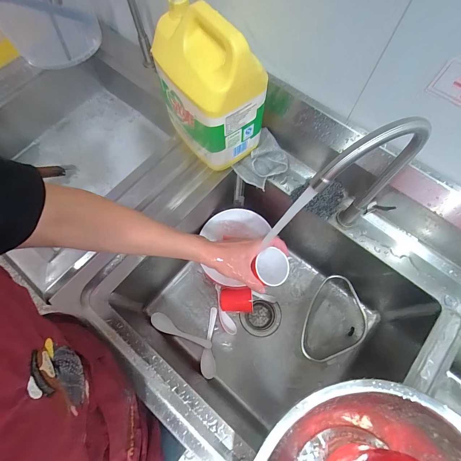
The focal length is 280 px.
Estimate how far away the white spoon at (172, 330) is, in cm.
71.4
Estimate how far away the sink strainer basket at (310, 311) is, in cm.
71.6
